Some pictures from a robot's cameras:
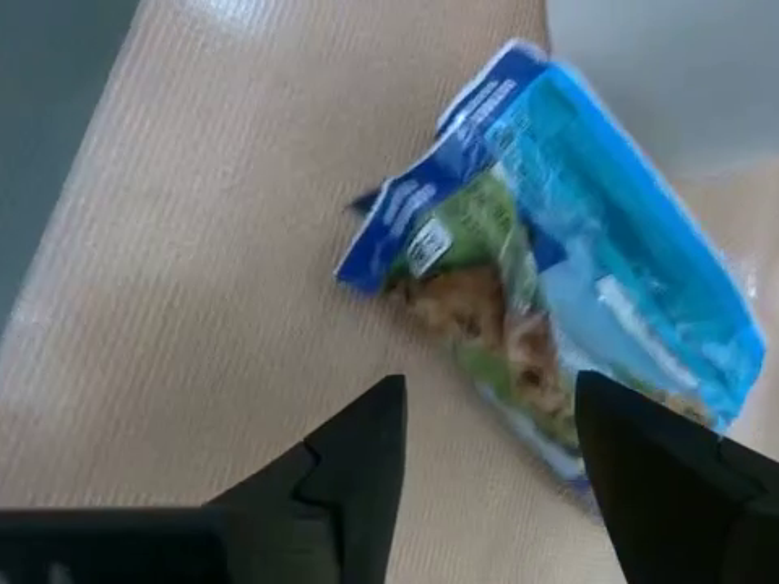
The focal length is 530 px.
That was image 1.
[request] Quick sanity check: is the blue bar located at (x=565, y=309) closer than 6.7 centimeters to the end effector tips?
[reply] yes
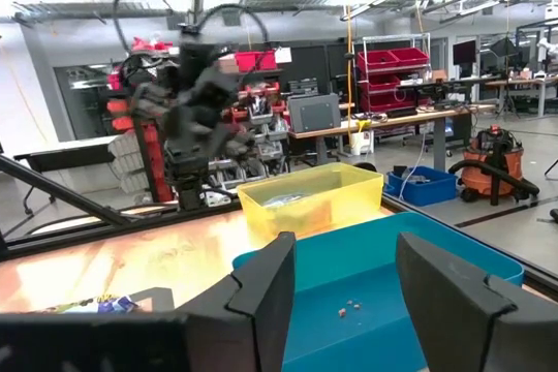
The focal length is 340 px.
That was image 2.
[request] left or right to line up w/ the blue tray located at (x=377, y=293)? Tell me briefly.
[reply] The blue tray located at (x=377, y=293)? right.
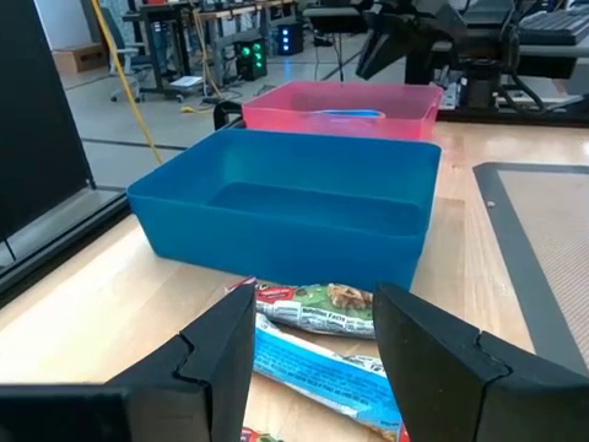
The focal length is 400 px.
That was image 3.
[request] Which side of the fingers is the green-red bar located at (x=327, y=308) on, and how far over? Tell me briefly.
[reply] That's 2.6 centimeters right.
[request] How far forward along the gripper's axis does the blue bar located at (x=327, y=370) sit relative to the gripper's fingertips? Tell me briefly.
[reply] 9.2 centimeters or so.
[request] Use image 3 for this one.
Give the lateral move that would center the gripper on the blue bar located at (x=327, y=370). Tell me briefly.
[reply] Something like 2.0 centimeters right.
